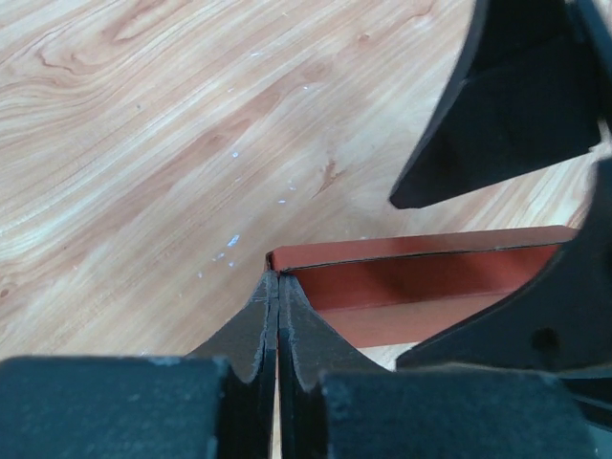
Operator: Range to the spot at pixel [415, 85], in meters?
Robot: 0.296 m
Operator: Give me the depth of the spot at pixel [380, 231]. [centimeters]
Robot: 25.8 cm
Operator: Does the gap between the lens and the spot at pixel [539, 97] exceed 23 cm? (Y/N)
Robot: N
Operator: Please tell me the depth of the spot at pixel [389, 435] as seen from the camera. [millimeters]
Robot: 30 mm
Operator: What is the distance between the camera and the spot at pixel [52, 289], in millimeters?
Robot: 204 mm
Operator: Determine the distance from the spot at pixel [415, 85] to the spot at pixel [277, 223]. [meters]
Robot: 0.145 m
